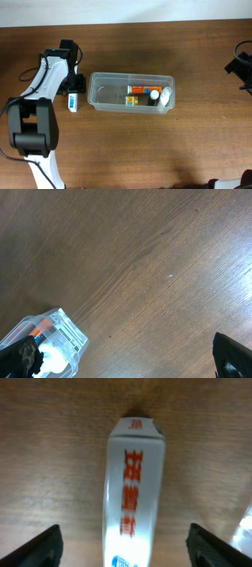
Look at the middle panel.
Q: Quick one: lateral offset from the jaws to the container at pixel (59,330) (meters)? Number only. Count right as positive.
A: -0.117
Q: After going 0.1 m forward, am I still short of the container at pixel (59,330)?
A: Yep.
